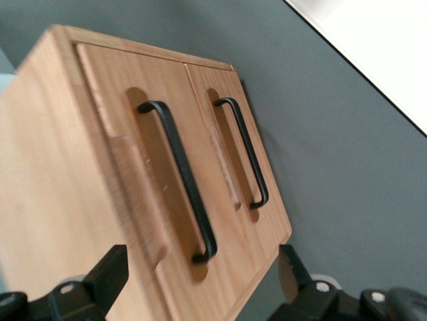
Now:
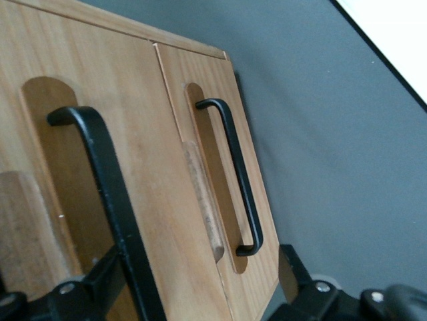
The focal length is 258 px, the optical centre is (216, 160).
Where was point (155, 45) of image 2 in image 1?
[185, 65]
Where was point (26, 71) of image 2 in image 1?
[125, 85]
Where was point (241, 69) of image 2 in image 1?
[245, 78]
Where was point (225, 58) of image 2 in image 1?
[232, 70]
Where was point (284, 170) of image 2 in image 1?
[284, 152]
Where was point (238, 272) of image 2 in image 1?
[252, 221]
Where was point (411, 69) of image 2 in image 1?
[368, 65]
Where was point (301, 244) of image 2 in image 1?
[303, 210]
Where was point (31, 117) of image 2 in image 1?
[130, 108]
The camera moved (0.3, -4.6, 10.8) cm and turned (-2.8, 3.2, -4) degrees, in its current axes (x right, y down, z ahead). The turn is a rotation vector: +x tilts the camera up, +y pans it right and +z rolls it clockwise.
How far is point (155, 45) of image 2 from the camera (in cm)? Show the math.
Match in image 1: (185, 65)
Lens distortion: small
Corrected for the turn = (185, 65) rotated by (2.8, -3.2, 4) degrees = (177, 47)
Shift in x = 177 − 155 = 22 px
Pixels from centre = 177 − 216 = -39 px
Depth = (focal length × move right − pixels from centre × move ahead) ÷ shift = (258 × 0.3 − (-39) × 10.8) ÷ 22 = (77.4 − (-421.2)) ÷ 22 = 498.6 ÷ 22 = 22.7 cm
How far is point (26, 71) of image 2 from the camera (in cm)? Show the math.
Match in image 1: (125, 85)
Lens distortion: small
Corrected for the turn = (125, 85) rotated by (2.8, -3.2, 4) degrees = (113, 62)
Shift in x = 113 − 26 = 87 px
Pixels from centre = 113 − 216 = -103 px
Depth = (focal length × move right − pixels from centre × move ahead) ÷ shift = (258 × 0.3 − (-103) × 10.8) ÷ 87 = (77.4 − (-1112.4)) ÷ 87 = 1189.8 ÷ 87 = 13.7 cm
